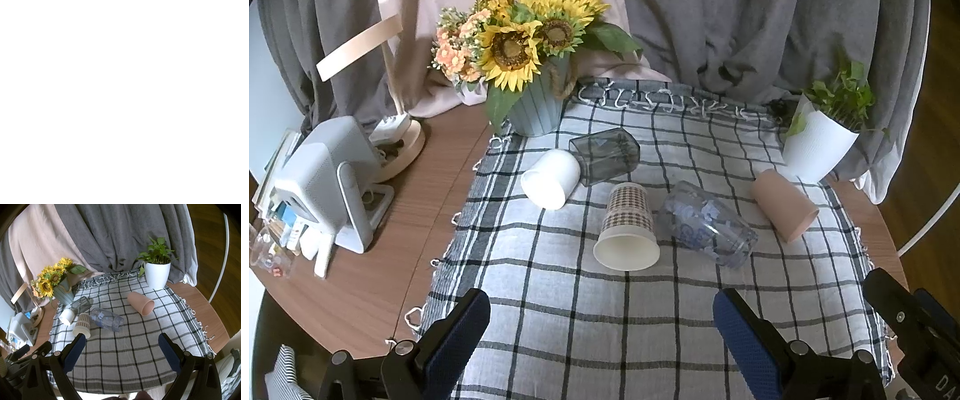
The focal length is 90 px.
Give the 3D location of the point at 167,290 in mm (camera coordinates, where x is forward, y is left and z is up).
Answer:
(463, -249, 95)

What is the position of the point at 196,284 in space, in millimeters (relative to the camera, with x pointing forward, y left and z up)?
(439, -480, 146)

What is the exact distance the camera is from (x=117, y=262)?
1.791ft

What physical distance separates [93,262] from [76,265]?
135 mm

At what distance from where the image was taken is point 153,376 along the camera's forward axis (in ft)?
0.712

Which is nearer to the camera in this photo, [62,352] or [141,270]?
[62,352]

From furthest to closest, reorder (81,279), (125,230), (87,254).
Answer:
(81,279), (87,254), (125,230)

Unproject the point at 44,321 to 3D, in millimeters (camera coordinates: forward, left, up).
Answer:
(478, 536, -93)

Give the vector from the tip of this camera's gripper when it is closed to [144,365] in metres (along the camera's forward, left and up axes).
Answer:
(0.120, -0.072, -0.150)

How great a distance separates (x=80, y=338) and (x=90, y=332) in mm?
300

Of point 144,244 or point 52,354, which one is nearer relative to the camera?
point 52,354

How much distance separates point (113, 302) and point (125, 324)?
143mm

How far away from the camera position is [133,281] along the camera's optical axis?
0.565m

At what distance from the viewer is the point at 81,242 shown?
0.387 metres

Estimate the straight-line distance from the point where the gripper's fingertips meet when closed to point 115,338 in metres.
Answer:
0.223

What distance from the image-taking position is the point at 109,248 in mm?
459

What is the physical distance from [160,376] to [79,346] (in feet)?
0.890

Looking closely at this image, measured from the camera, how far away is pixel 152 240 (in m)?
0.342

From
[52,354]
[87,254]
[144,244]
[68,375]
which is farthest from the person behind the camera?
[87,254]

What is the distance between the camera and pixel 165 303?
40.6 centimetres

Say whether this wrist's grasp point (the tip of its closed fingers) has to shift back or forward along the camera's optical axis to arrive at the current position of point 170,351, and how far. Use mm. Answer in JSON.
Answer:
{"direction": "back", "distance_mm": 55}

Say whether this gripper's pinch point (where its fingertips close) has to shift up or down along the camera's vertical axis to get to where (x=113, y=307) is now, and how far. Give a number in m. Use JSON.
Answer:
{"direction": "up", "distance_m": 0.037}

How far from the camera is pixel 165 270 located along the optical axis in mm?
383

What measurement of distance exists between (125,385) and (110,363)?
3.66 inches

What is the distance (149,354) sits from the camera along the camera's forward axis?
273mm

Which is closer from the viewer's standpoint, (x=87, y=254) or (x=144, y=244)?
(x=144, y=244)

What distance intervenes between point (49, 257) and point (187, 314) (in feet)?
2.765
